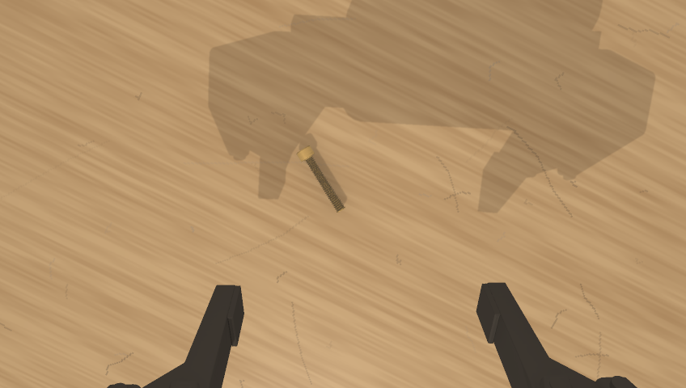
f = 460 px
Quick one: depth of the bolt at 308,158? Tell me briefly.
The camera is 17.4 cm from the bolt at 308,158.

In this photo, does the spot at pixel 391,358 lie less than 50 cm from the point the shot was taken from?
yes

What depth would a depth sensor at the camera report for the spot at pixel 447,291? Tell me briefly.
The depth is 18.3 cm.

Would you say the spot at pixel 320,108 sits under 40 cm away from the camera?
yes

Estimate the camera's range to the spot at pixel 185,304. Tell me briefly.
It's roughly 18.7 cm from the lens.

